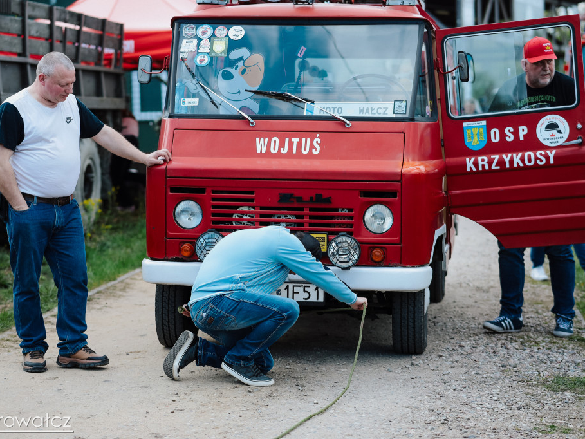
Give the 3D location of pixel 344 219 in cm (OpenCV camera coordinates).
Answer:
(34, 0, 498)

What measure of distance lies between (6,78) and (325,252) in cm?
490

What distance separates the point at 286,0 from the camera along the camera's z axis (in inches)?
231

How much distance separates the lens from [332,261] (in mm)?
4885

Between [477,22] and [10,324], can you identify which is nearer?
[10,324]

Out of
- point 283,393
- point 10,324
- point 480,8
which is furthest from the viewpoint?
point 480,8

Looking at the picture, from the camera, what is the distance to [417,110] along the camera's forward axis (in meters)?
5.28

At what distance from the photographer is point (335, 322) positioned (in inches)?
255

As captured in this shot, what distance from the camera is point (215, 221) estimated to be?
507 cm

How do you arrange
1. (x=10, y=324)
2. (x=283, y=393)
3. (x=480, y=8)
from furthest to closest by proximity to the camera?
(x=480, y=8) > (x=10, y=324) > (x=283, y=393)

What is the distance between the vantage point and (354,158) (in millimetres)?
5042

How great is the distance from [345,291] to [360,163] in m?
0.92

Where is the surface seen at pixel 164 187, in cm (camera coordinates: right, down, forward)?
(-84, -21, 507)

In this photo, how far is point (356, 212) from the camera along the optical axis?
16.2 ft

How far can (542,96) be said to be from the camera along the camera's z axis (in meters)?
5.65

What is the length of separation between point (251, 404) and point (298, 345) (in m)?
1.30

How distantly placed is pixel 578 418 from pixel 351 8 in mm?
3114

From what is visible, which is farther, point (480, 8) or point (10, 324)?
point (480, 8)

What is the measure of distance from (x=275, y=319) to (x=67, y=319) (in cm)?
145

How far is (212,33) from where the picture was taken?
5.52 meters

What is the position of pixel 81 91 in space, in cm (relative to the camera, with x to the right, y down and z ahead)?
(-277, -168, 1007)

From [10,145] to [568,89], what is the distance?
12.4 feet
